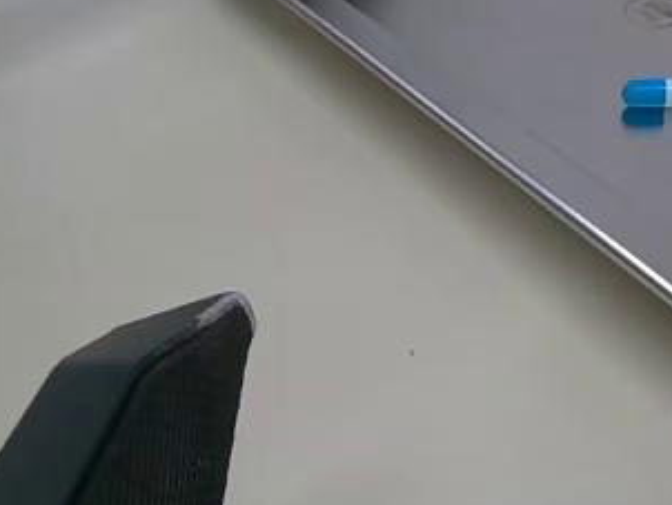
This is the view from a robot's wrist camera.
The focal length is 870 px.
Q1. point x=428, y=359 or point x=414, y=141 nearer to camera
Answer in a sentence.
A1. That would be point x=428, y=359.

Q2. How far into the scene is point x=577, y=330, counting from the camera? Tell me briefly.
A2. Looks like 16.9 centimetres.

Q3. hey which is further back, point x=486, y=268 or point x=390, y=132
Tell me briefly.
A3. Farther: point x=390, y=132

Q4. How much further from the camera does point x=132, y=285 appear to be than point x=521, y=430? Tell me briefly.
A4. Looks like 5.4 centimetres.

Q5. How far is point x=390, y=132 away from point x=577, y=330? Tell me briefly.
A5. Somewhere around 8.6 centimetres.

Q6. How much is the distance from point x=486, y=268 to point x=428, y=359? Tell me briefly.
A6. Roughly 2.7 centimetres.

